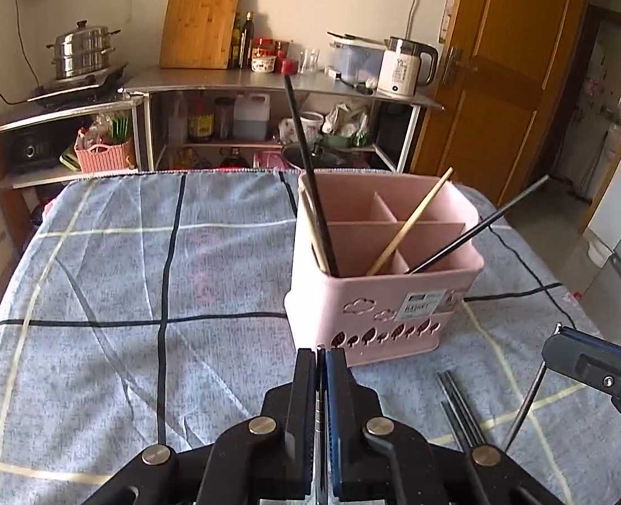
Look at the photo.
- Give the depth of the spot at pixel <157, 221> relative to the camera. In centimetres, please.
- 42.2 centimetres
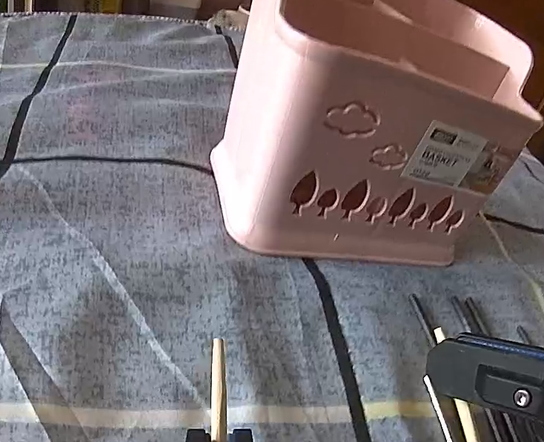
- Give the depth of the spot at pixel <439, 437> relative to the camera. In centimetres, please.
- 17.2 centimetres
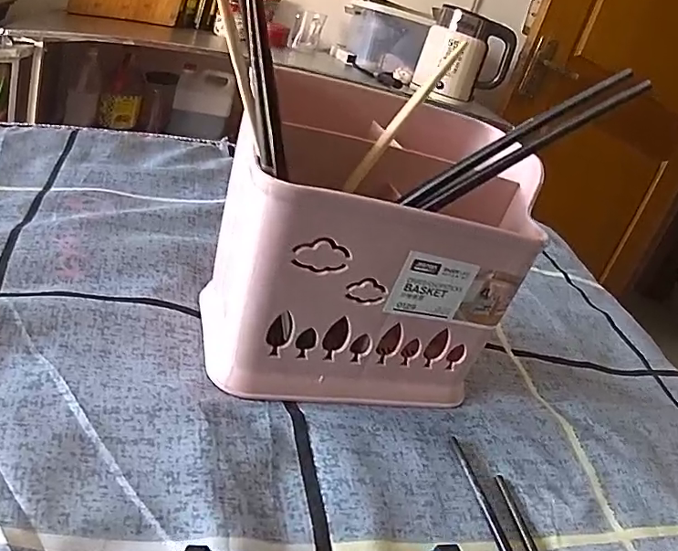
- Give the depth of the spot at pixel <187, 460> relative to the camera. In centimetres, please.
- 21.5 centimetres
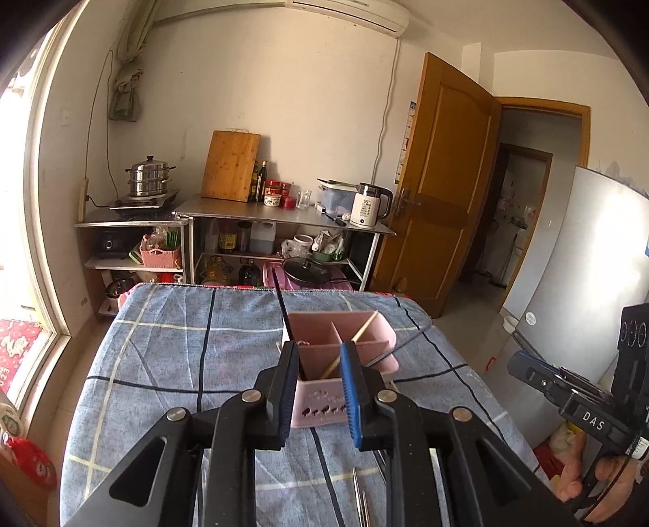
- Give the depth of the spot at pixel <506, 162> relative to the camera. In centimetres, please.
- 229.8 centimetres
